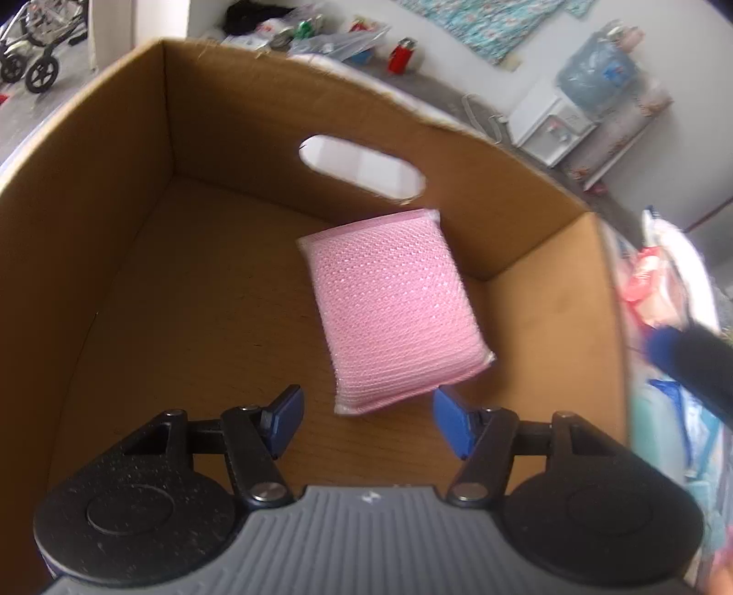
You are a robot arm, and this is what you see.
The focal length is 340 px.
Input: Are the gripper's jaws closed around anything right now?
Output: No, the gripper's jaws are open and not holding anything.
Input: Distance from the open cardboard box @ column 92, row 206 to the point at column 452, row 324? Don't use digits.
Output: Twenty-one centimetres
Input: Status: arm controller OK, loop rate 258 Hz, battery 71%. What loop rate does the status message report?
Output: The status message reports a loop rate of 258 Hz.
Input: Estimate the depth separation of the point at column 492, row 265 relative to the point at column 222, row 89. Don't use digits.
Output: Nine centimetres
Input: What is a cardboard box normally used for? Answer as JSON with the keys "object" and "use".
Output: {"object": "cardboard box", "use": "storing or carrying things"}
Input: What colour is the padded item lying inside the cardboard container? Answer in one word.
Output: Pink
